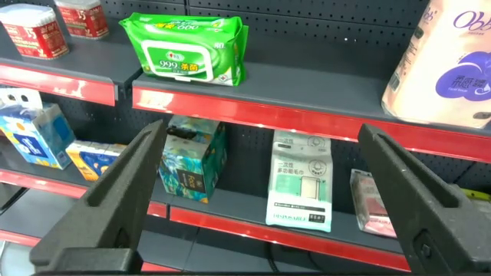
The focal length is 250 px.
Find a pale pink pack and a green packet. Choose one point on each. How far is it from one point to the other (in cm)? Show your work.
Pale pink pack: at (439, 88), depth ≈ 34.9 cm
Green packet: at (189, 47), depth ≈ 37.7 cm
Offset in the image plane ≈ 35.8 cm
Depth offset = 37.7 − 34.9 = 2.8 cm
Distance = √(offset in the image plane² + depth offset²) = √(35.8² + 2.8²) = 35.9 cm
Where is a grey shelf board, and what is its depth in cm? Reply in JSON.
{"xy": [101, 60], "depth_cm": 46.9}
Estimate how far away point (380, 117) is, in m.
0.395
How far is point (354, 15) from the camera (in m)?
0.547
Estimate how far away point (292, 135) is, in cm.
73.4
